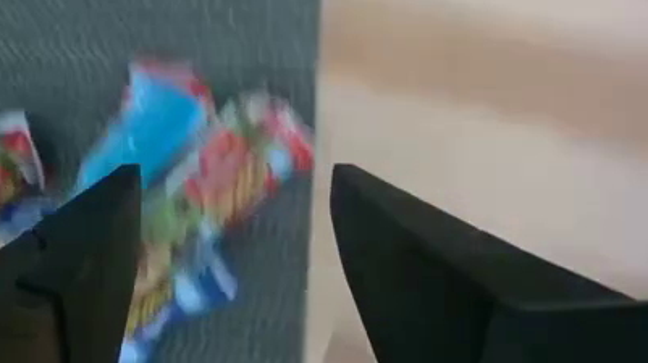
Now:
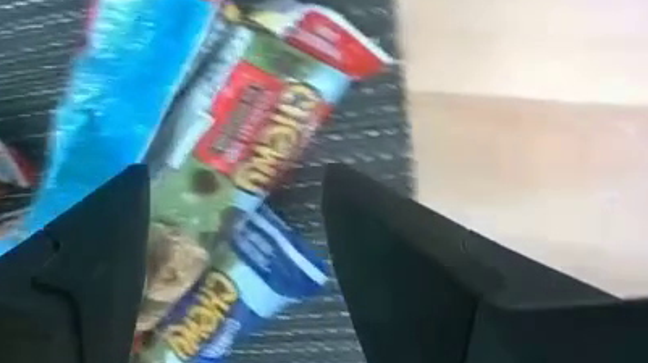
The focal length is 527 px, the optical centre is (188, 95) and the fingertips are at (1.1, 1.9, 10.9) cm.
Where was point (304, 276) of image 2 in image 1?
[219, 291]
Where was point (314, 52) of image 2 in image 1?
[272, 136]
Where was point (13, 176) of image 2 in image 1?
[38, 181]
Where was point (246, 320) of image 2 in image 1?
[174, 314]
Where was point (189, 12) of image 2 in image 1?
[188, 106]
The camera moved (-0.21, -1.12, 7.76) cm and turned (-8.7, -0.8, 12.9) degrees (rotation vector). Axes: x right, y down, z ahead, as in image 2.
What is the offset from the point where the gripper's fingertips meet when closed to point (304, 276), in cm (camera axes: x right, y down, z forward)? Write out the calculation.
Match in image 1: (219, 291)
Lens distortion: small
Corrected for the turn = (219, 291) rotated by (8.7, 0.8, -12.9) degrees = (257, 193)
Parallax in y = 193 - 276 = -83 px
Pixels from centre = 193 - 95 = 98 px
Depth = (focal length * move down - pixels from centre * move ahead) / parallax = (527 * (-1.12) - 98 * 7.76) / (-83) = (-590.24 - 760.48) / (-83) = -1350.72 / (-83) = 16.3 cm
Right of the camera = (x - centre x) * depth / focal length = (304 - 188) * 16.3 / 527 = 3.6 cm
Down from the camera = (y - centre y) * depth / focal length = (276 - 95) * 16.3 / 527 = 5.6 cm
Offset = (right, down, depth) - fingertips = (3.6, 5.6, 16.3) - (1.1, 1.9, 10.9) = (2.5, 3.7, 5.4) cm
If I closed now, would that point be between the fingertips? no
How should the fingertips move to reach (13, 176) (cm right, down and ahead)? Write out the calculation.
Match in image 1: (38, 181)
Lens distortion: small
Corrected for the turn = (38, 181) rotated by (8.7, 0.8, -12.9) degrees = (62, 130)
Parallax in x = 62 - 13 = 49 px
Pixels from centre = 62 - 188 = -126 px
Depth = (focal length * move right - pixels from centre * move ahead) / parallax = (527 * (-0.21) - (-126) * 7.76) / 49 = (-110.67 - (-977.76)) / 49 = 867.09 / 49 = 17.7 cm
Right of the camera = (x - centre x) * depth / focal length = (13 - 188) * 17.7 / 527 = -5.9 cm
Down from the camera = (y - centre y) * depth / focal length = (176 - 95) * 17.7 / 527 = 2.7 cm
Offset = (right, down, depth) - fingertips = (-5.9, 2.7, 17.7) - (1.1, 1.9, 10.9) = (-7.0, 0.8, 6.8) cm
If I closed now, would that point be between the fingertips? no
